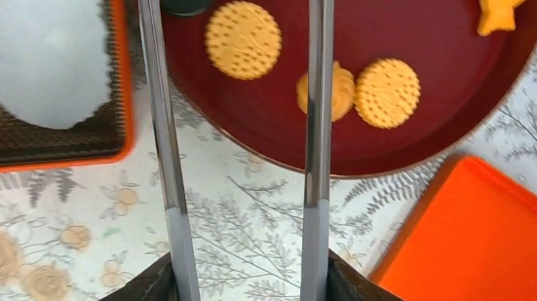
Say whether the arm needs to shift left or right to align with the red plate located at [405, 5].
right
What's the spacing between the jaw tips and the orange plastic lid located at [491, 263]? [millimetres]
303 mm
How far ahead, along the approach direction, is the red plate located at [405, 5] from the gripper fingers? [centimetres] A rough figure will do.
22 cm
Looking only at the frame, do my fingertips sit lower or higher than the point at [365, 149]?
lower
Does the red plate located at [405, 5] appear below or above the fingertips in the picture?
above
